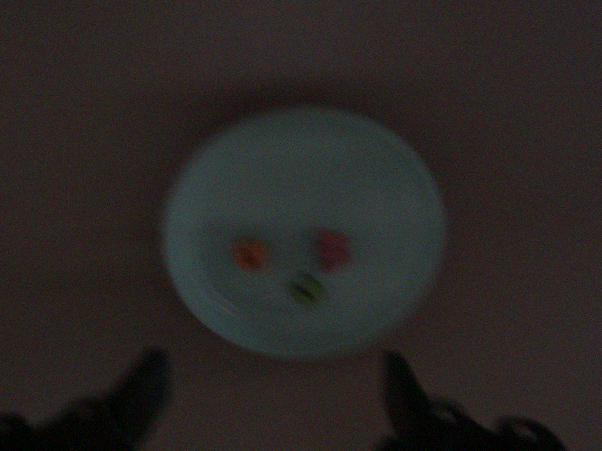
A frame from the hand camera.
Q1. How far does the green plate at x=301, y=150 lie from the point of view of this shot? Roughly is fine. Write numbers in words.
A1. Twenty-five centimetres

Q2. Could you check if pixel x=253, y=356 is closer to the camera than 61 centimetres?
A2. Yep

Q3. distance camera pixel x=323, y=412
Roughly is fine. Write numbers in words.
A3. Thirty-seven centimetres

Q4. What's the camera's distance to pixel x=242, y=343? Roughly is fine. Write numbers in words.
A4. Thirty centimetres

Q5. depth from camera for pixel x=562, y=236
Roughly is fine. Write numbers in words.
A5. Thirty centimetres

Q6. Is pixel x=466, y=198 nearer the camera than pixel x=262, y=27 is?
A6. Nope

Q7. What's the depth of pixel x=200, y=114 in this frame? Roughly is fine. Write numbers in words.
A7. Twenty-five centimetres

